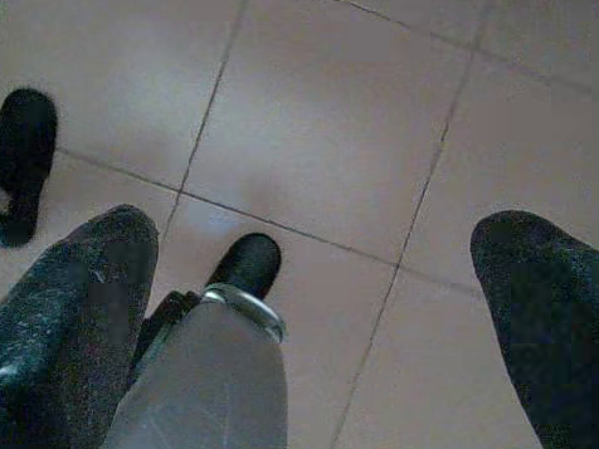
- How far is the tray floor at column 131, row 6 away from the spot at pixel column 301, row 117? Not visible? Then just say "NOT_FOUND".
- NOT_FOUND
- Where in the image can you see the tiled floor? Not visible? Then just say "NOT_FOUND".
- column 345, row 127
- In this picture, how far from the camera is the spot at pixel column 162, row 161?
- 64.4 centimeters.
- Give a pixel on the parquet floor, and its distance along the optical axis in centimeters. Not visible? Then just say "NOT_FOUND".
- NOT_FOUND
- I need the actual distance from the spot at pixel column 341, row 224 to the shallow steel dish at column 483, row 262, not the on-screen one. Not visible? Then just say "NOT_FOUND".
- NOT_FOUND
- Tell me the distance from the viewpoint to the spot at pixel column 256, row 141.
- 64.6 centimeters.
